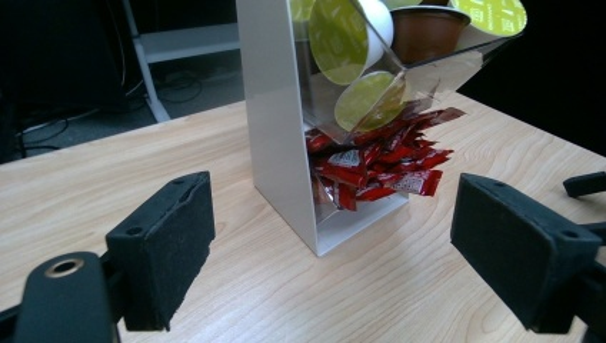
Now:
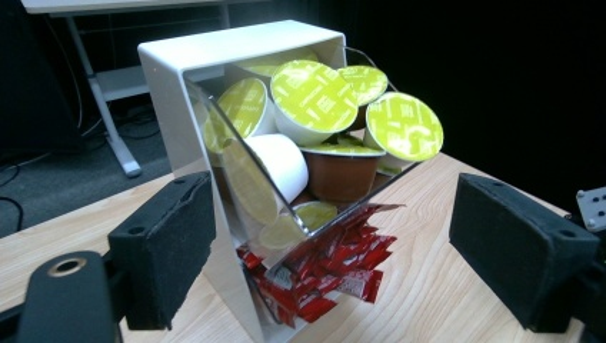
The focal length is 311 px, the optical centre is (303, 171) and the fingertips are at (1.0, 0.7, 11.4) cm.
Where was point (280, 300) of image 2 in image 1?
[345, 178]
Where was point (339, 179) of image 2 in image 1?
[425, 37]
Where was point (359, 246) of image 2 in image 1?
[417, 153]
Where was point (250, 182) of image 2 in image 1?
[340, 34]
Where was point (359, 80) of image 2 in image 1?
out of view
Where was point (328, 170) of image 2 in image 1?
[414, 28]
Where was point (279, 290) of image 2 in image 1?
[345, 169]
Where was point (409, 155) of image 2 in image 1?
[491, 30]
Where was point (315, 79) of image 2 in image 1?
out of view
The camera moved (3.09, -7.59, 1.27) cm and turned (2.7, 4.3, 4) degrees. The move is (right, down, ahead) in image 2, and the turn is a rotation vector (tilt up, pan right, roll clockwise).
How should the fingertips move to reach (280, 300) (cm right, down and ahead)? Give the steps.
Match in image 1: (345, 178)
Lens distortion: small
Without the rotation = (345, 178) rotated by (-2.7, -4.3, -4) degrees = (322, 190)
Shift in y = 190 - 300 = -110 px
Pixels from centre = 190 - 171 = 19 px
Depth = (focal length · move down - pixels from centre · move ahead) / shift = (311 · (-7.59) - 19 · 1.27) / (-110) = (-2360.49 - 24.13) / (-110) = -2384.62 / (-110) = 21.7 cm
Right of the camera = (x - centre x) · depth / focal length = (280 - 303) · 21.7 / 311 = -1.6 cm
Down from the camera = (y - centre y) · depth / focal length = (300 - 171) · 21.7 / 311 = 9.0 cm
From the fingertips = (right, down, depth) - fingertips = (-1.6, 9.0, 21.7) - (1.0, 0.7, 11.4) = (-2.6, 8.3, 10.3) cm
Between the fingers? no
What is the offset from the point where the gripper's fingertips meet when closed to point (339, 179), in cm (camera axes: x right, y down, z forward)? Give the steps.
Match in image 1: (425, 37)
Lens distortion: small
Without the rotation = (425, 37) rotated by (-2.7, -4.3, -4) degrees = (388, 50)
Shift in y = 50 - 179 = -129 px
Pixels from centre = 50 - 171 = -121 px
Depth = (focal length · move down - pixels from centre · move ahead) / shift = (311 · (-7.59) - (-121) · 1.27) / (-129) = (-2360.49 - (-153.67)) / (-129) = -2206.82 / (-129) = 17.1 cm
Right of the camera = (x - centre x) · depth / focal length = (339 - 303) · 17.1 / 311 = 2.0 cm
Down from the camera = (y - centre y) · depth / focal length = (179 - 171) · 17.1 / 311 = 0.4 cm
From the fingertips = (right, down, depth) - fingertips = (2.0, 0.4, 17.1) - (1.0, 0.7, 11.4) = (1.0, -0.3, 5.7) cm
Between the fingers? no
